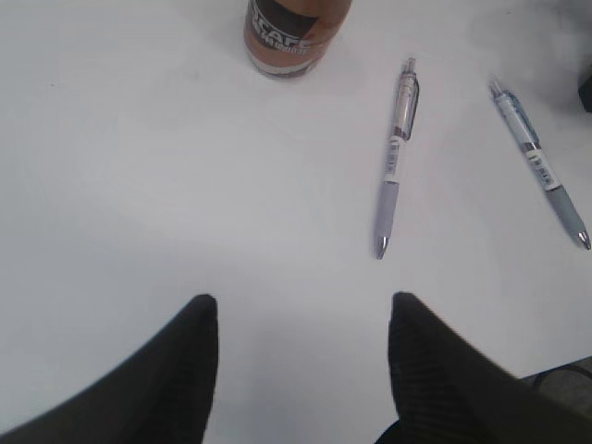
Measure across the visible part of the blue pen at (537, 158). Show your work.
Physical span ≈ 14.0 cm
Edge pixels: (496, 82), (586, 248)
Span in pixels = √((586 − 496)² + (248 − 82)²) = 189 px
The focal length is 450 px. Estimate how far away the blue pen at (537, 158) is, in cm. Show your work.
Depth = focal length × physical span / span in pixels = 450 × 14.0 / 189 = 33.3 cm
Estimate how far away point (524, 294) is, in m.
0.329
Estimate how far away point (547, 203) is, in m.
0.339
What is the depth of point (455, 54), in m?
0.333
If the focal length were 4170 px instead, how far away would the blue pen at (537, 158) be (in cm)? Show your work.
Depth = focal length × physical span / span in pixels = 4170 × 14.0 / 189 = 308.9 cm
